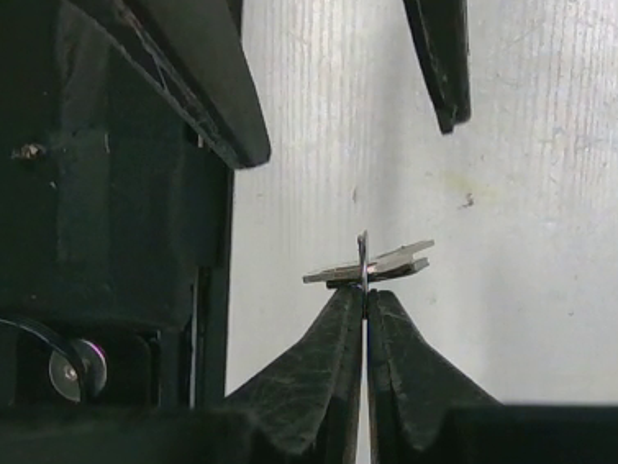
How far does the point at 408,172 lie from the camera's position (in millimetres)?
282

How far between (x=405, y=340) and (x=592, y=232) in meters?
0.188

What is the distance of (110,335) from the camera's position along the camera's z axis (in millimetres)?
309

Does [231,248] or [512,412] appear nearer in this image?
[512,412]

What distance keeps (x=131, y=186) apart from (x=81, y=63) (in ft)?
0.208

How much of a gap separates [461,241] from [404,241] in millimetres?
25

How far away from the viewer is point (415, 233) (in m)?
0.283

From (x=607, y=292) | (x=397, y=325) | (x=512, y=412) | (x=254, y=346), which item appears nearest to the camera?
(x=512, y=412)

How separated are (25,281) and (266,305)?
0.403ft

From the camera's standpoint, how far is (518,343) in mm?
275

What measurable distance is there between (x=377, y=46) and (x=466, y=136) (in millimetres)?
56

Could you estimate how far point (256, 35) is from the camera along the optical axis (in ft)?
0.974

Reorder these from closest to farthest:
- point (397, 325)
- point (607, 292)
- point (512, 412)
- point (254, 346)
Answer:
point (512, 412) → point (397, 325) → point (607, 292) → point (254, 346)

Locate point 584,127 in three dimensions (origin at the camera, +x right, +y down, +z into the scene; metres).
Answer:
(0.116, -0.044, 0.262)

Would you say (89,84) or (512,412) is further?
(89,84)

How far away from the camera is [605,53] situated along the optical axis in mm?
258

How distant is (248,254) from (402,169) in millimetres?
81

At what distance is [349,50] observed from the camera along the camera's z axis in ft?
0.937

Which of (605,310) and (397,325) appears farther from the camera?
(605,310)

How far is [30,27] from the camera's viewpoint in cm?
32.1

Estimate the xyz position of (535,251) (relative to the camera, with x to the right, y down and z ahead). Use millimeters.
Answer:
(98, 9, 270)

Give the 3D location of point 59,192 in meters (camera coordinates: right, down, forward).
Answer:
(-0.119, -0.019, 0.324)

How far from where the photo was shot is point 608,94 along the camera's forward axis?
259 millimetres
